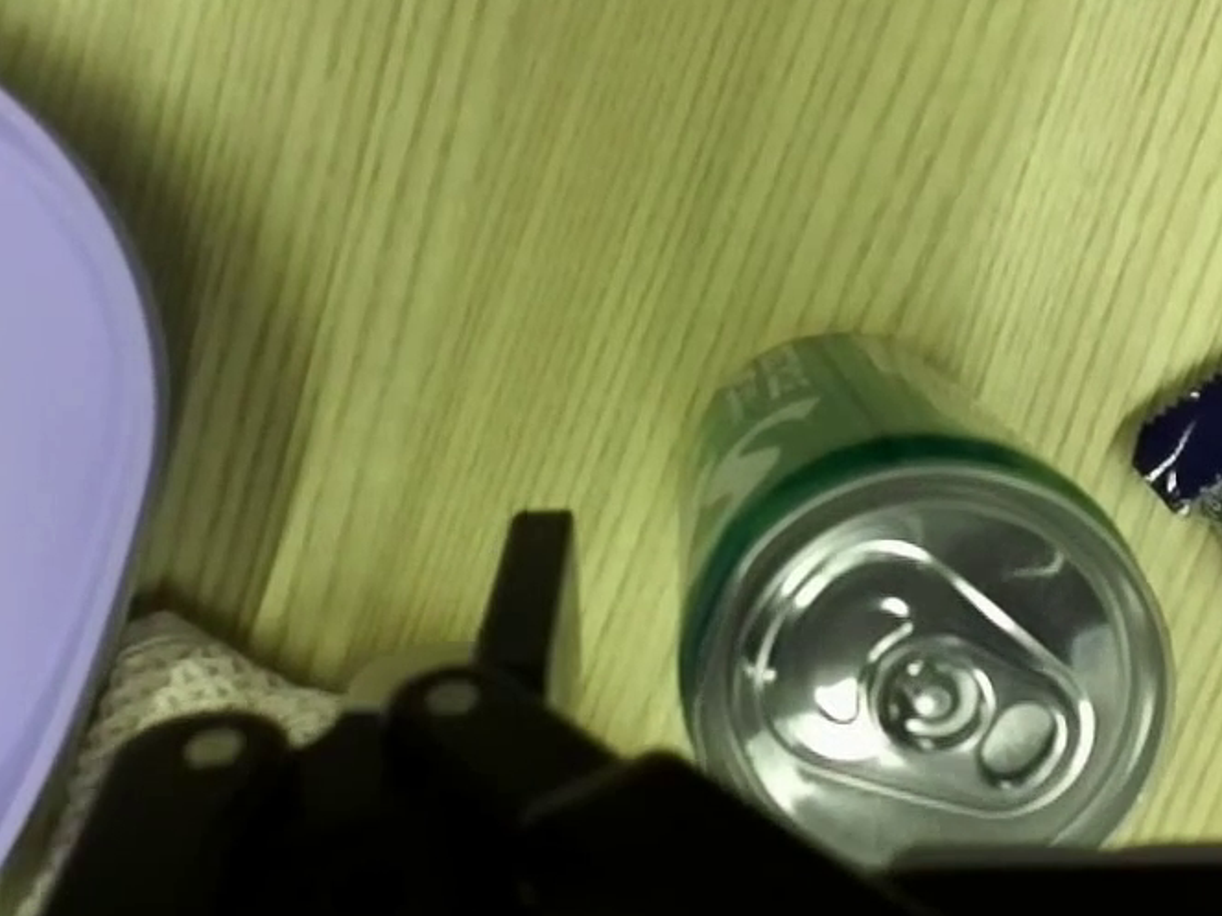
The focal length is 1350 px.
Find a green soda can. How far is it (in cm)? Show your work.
Position in the image: (924, 629)
Edges: (687, 588), (1161, 622)
Apparent size = sqrt((1161 - 687)^2 + (622 - 588)^2) = 475 px
Actual size: about 5.3 cm
Distance = focal length * actual size / apparent size = 1350 * 5.3 / 475 = 15.1 cm
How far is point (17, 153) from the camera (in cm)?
24.1
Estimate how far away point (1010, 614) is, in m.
0.148
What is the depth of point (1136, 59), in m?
0.238
